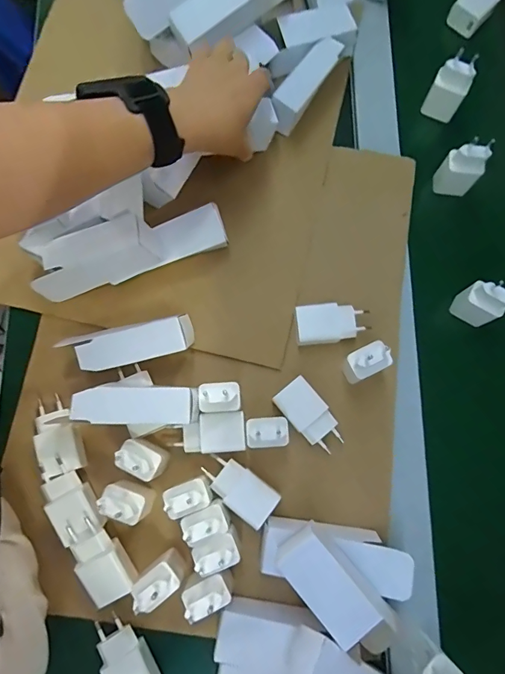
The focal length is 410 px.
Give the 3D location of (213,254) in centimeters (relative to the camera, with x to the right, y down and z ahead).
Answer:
(-4.3, -9.2, 46.0)

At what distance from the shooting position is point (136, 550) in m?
0.394

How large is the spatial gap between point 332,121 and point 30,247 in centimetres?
37.4

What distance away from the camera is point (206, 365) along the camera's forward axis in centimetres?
44.0

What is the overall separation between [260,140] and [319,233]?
0.123 metres

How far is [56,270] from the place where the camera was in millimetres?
411

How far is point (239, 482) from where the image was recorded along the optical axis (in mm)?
392

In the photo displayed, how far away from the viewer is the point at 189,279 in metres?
0.458

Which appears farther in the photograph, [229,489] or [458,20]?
[458,20]

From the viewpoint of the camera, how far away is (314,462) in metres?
0.413

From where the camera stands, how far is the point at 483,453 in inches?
20.65

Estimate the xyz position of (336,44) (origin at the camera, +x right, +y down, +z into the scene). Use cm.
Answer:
(9.5, -33.0, 47.4)

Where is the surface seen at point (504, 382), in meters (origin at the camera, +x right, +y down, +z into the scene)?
(0.341, 0.063, 0.545)

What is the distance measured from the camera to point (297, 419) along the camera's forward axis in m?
0.400

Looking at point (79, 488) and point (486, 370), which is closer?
point (79, 488)

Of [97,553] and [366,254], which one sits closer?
[97,553]

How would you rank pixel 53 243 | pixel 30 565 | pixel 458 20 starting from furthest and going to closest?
pixel 458 20 → pixel 53 243 → pixel 30 565

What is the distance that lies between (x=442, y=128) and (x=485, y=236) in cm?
15.4

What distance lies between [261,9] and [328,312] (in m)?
0.343

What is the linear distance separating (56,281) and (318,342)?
0.906ft

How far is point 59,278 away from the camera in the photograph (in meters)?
0.419

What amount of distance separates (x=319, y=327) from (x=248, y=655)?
30.9cm

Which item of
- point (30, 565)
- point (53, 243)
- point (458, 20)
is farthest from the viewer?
point (458, 20)
